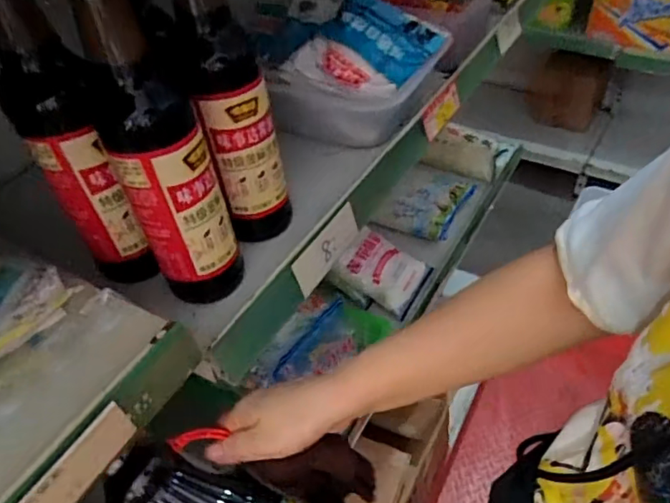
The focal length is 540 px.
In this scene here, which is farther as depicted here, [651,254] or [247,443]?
[247,443]

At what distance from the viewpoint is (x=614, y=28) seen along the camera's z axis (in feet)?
5.031

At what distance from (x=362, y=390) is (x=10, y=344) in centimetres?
23.2

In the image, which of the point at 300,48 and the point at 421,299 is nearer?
the point at 300,48

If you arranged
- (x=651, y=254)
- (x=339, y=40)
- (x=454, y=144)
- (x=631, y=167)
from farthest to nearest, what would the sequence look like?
(x=631, y=167) → (x=454, y=144) → (x=339, y=40) → (x=651, y=254)

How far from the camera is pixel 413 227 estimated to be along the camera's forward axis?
0.957 meters

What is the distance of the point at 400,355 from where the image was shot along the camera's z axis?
0.384m

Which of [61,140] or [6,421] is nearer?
[6,421]

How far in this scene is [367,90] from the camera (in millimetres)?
543

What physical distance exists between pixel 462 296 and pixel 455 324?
0.023m

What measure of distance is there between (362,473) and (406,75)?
15.74 inches

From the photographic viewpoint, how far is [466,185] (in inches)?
39.89

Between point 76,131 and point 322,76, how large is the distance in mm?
255

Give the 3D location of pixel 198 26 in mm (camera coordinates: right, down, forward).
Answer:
(-90, -150, 372)

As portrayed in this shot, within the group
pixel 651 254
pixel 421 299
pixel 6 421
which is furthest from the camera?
pixel 421 299

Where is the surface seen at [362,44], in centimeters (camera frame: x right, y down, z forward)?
(2.9, -21.1, 55.5)

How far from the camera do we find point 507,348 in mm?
372

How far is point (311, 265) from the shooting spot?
474mm

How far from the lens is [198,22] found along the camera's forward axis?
0.372m

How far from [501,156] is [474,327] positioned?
31.48 inches

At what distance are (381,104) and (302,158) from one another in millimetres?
143

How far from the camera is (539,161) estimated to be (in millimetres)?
1832

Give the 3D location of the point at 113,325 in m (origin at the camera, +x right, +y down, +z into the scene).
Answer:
(-0.149, 0.051, 0.376)
